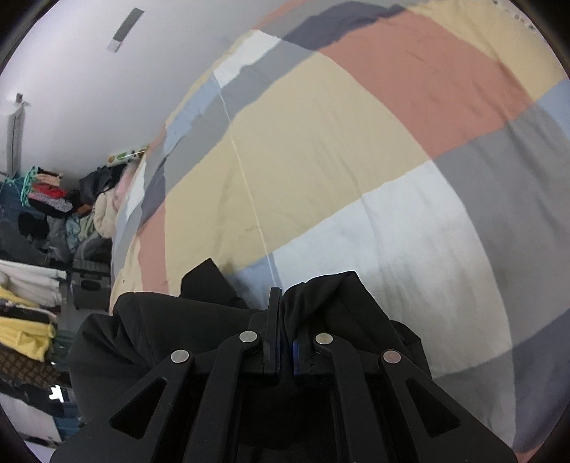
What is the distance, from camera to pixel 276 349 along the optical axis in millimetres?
79

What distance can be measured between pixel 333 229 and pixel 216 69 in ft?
2.097

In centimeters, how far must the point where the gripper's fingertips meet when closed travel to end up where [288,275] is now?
8.9

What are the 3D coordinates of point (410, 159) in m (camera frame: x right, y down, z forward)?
(0.112, -0.071, 0.162)

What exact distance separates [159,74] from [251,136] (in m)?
1.514

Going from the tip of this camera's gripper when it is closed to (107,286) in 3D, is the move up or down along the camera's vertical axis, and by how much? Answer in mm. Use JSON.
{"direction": "down", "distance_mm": 385}

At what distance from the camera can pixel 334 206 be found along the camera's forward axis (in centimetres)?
20.1

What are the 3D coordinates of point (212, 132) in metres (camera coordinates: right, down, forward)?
(-0.146, -0.215, 0.387)

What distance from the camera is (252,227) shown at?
0.859 feet

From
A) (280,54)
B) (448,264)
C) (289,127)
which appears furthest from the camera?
(280,54)

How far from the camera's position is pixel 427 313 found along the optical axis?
135mm

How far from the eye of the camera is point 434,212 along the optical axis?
14.5 cm

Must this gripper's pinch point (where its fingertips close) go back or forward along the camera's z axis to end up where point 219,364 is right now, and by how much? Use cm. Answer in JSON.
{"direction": "back", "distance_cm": 6.5}

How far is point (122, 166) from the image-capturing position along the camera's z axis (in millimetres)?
1468

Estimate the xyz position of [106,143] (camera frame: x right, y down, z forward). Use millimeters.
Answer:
(-1531, -824, 1285)

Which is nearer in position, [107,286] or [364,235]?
[364,235]

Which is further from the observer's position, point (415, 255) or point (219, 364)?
point (415, 255)

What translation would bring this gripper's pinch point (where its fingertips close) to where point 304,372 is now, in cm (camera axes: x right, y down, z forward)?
(0.6, 1.2, -6.0)

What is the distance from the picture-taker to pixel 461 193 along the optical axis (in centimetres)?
13.2

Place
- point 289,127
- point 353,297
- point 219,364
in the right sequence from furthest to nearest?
point 289,127 → point 353,297 → point 219,364

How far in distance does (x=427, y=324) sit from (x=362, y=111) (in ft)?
0.702

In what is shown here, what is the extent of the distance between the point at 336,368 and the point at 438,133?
20.3 centimetres

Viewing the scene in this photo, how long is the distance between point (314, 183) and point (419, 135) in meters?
0.118

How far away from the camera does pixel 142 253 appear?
51.3 cm

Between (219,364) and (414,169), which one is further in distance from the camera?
(414,169)

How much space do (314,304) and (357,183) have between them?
0.432ft

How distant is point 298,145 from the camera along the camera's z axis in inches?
9.52
